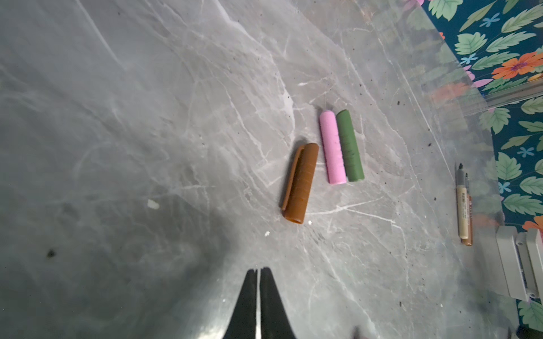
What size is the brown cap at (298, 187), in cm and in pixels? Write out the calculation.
True span ≈ 5.6 cm
Endpoints: (291, 221), (308, 143)
Span in pixels = √((308 - 291)² + (221 - 143)²) = 80 px
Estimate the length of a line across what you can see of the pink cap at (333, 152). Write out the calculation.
True span ≈ 5.8 cm
Endpoints: (326, 110), (338, 183)
Span in pixels = √((338 - 326)² + (183 - 110)²) = 74 px
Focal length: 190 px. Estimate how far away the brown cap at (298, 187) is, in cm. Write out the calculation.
Distance = focal length × true span / span in pixels = 190 × 5.6 / 80 = 13.3 cm
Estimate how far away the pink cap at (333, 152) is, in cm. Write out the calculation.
Distance = focal length × true span / span in pixels = 190 × 5.8 / 74 = 14.9 cm
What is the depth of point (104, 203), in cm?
8.6
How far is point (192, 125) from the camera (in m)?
0.110
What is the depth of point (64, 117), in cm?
8.2
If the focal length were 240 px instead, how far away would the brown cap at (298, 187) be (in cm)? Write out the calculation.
Distance = focal length × true span / span in pixels = 240 × 5.6 / 80 = 16.8 cm
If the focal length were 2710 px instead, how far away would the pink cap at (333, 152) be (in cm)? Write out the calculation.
Distance = focal length × true span / span in pixels = 2710 × 5.8 / 74 = 212.4 cm
